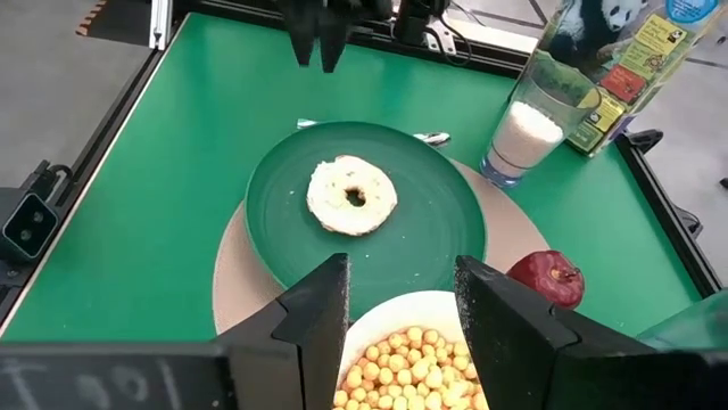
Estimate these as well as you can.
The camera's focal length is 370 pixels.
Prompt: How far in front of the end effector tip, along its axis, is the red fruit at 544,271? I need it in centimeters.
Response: 19.6

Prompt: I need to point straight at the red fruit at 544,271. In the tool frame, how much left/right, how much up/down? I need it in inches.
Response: right 5.8, down 4.6

